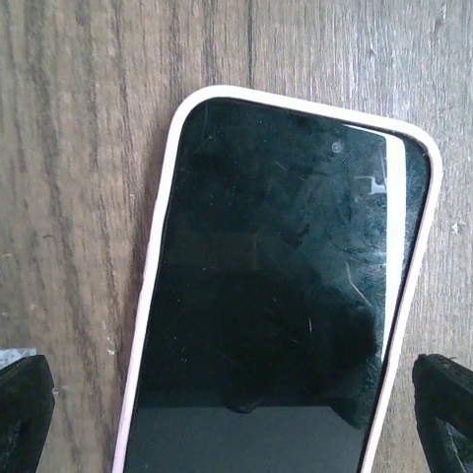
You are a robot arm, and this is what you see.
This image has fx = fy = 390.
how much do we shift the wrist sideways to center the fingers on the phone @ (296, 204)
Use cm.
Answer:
right 1.8
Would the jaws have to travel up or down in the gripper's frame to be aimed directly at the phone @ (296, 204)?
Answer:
up
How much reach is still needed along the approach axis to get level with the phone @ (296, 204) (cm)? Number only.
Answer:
2.8
